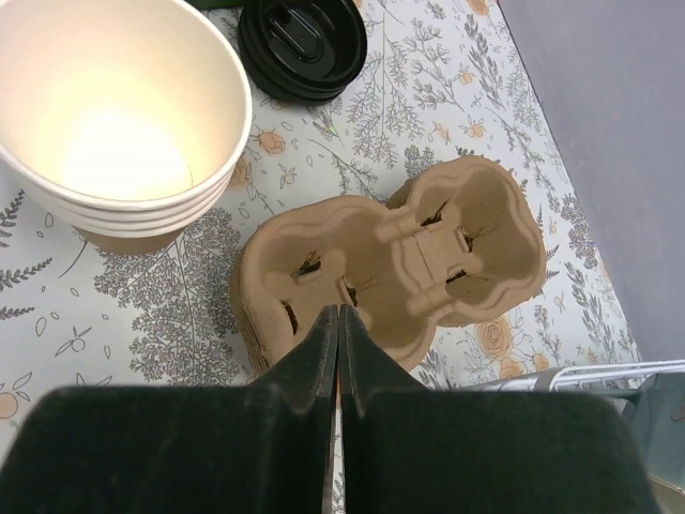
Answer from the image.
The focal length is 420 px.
- Quick one: depth of the spot at pixel (320,119)? Use a full sentence.
- The depth at the spot at pixel (320,119) is 0.33 m.
- I wonder if the spot at pixel (515,47) is further away from the camera than the spot at pixel (447,85).
- Yes
- Along the viewing direction, how far away is the spot at pixel (260,365)? Use a full sentence.
- The depth at the spot at pixel (260,365) is 0.22 m.
- How far is the spot at pixel (427,273) from where the picture was taken? Use a full sentence.
- Along the camera's viewing axis, the spot at pixel (427,273) is 0.25 m out.
- What's the 3D distance the spot at pixel (447,85) to the spot at pixel (515,47)? Reply in plain English.
- Straight-line distance, the spot at pixel (447,85) to the spot at pixel (515,47): 0.13 m.
- The spot at pixel (564,142) from the spot at pixel (50,360), distance? Use a full sentence.
- The vector from the spot at pixel (564,142) to the spot at pixel (50,360) has a length of 0.50 m.
- Would you say the spot at pixel (50,360) is behind the spot at pixel (564,142), depth-wise, from the camera's view?
- No
